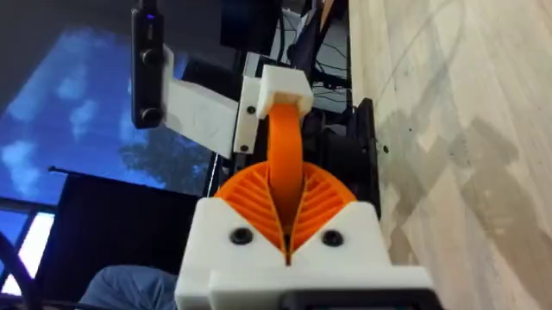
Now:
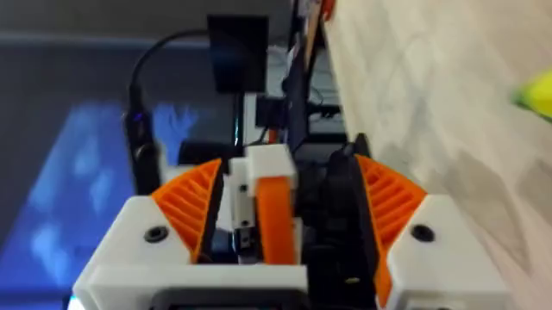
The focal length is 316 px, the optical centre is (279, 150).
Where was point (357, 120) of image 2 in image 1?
[366, 85]
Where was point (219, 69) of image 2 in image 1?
[227, 19]
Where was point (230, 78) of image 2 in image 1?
[237, 32]
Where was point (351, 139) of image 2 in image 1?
[355, 104]
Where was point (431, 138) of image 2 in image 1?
[445, 104]
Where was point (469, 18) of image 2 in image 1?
out of view
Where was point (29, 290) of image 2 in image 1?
out of view
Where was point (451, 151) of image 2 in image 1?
[464, 119]
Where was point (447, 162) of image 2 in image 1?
[456, 129]
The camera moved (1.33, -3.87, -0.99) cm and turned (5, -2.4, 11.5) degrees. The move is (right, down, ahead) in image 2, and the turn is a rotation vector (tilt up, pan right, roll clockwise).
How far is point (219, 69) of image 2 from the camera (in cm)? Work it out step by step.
In image 1: (227, 19)
Lens distortion: small
Corrected for the turn = (227, 19) rotated by (-5, 2.4, -11.5) degrees = (220, 62)
Shift in y = 62 - 69 = -7 px, too small to triangulate
Depth by eye ~ 196.7 cm
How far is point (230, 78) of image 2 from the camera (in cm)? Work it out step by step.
In image 1: (237, 32)
Lens distortion: small
Corrected for the turn = (237, 32) rotated by (-5, 2.4, -11.5) degrees = (232, 72)
Shift in y = 72 - 78 = -6 px, too small to triangulate
Depth by eye ~ 204.3 cm
